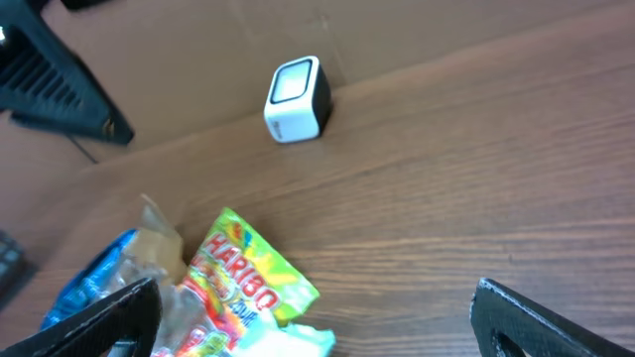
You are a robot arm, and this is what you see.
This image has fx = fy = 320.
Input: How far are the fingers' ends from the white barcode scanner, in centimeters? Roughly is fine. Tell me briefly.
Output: 42cm away.
